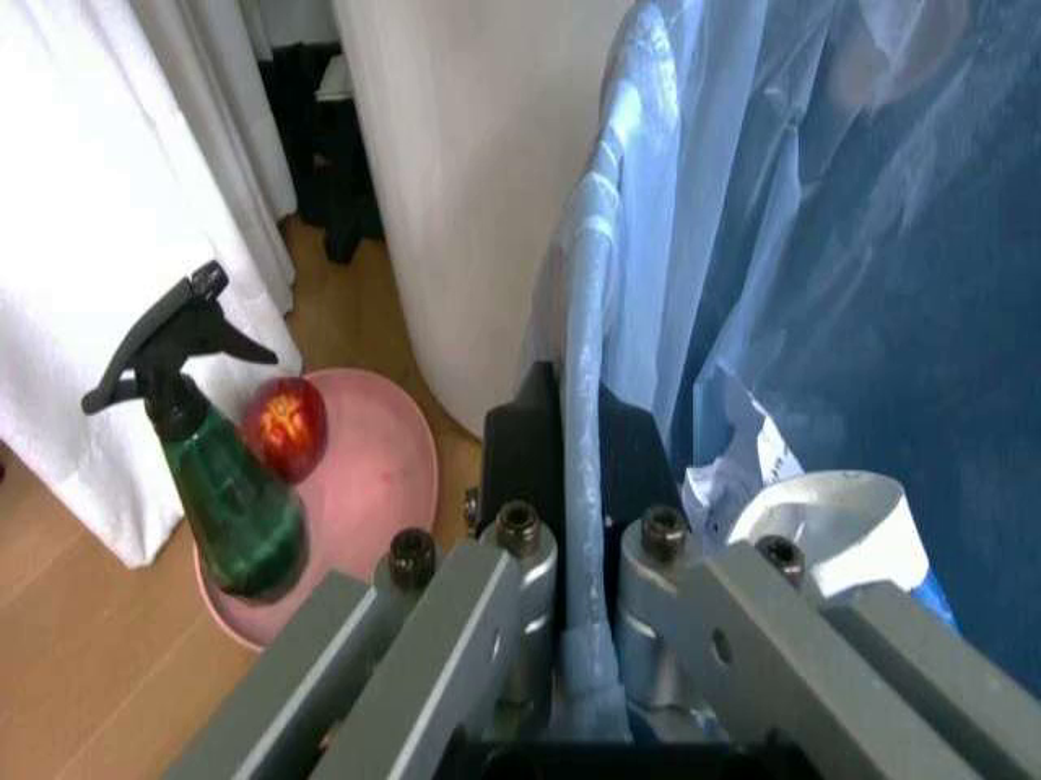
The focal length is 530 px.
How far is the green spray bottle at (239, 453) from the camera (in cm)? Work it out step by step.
Actual span ≈ 19.8 cm
Edge pixels: (139, 321), (307, 542)
Span in pixels = √((307 − 139)² + (542 − 321)²) = 278 px
Depth = focal length × actual span / span in pixels = 530 × 19.8 / 278 = 37.7 cm
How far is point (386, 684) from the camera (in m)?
0.07
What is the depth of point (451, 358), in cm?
45.9
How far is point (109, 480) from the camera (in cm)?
40.0
